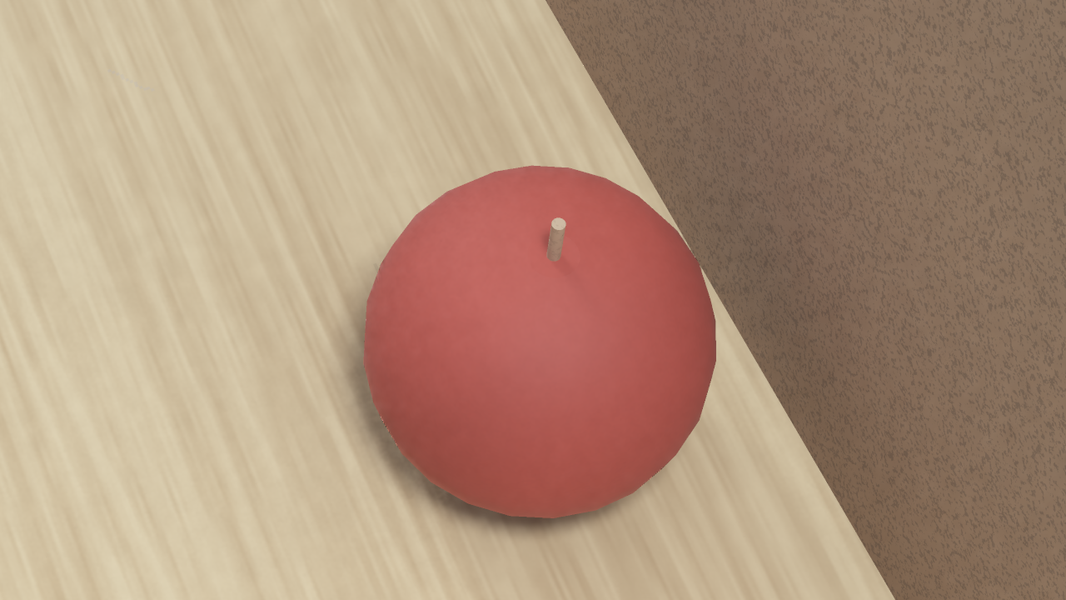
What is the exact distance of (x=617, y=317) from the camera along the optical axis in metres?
0.54

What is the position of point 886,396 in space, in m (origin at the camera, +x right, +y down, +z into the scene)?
(0.063, 0.017, 0.550)

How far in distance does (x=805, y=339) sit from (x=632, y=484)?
4.6cm

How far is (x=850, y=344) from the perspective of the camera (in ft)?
1.83

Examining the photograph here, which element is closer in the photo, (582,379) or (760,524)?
(582,379)

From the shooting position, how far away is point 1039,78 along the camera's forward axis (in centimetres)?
45.6

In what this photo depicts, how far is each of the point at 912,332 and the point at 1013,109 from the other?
7.2 centimetres

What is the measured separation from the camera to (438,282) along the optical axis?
544 mm

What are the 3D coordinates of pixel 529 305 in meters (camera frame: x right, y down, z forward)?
(-0.001, 0.001, 0.538)

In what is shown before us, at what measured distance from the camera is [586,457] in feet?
1.78

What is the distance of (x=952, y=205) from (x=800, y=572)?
107 mm

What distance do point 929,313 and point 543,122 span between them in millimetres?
132

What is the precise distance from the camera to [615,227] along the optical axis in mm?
549

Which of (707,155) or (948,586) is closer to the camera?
(948,586)

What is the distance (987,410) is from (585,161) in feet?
0.45

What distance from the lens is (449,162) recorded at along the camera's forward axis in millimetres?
623

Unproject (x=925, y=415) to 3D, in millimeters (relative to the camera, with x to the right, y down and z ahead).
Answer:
(68, 20, 537)

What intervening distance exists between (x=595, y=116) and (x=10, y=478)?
141mm

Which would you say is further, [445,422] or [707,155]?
[707,155]

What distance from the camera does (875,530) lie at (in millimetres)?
576

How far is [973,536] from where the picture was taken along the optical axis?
0.54 meters
